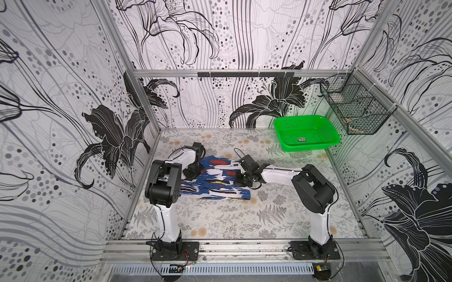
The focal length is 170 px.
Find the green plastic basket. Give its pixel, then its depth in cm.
(293, 135), 118.5 cm
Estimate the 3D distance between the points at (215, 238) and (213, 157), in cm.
45.0
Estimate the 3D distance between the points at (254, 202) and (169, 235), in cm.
44.1
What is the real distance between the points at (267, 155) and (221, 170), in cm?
31.1
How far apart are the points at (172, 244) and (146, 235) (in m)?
0.247
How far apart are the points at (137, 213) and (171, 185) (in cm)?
49.5
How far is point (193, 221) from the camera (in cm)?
84.1
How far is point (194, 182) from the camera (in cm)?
95.3
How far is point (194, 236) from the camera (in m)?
0.799
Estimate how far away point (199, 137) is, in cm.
119.3
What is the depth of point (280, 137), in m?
1.062
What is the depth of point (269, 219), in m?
0.840
